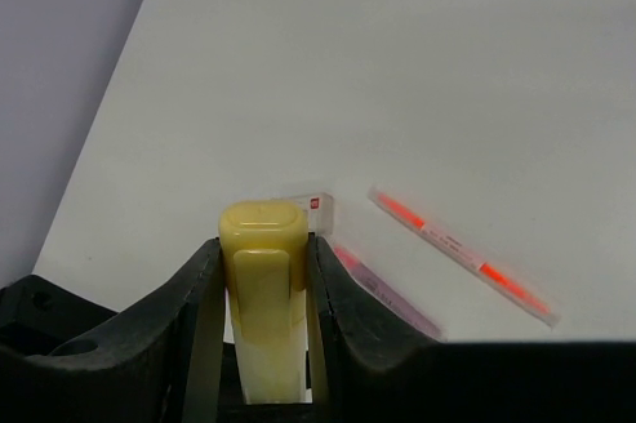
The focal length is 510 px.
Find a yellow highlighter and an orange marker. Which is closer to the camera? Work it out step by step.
Yellow highlighter: pixel (263, 234), depth ~ 12.7 cm
Orange marker: pixel (432, 234), depth ~ 34.5 cm
Comparison: 12.7 < 34.5
Answer: yellow highlighter
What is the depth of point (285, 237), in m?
0.128
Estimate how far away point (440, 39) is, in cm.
39.5
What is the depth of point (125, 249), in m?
0.533
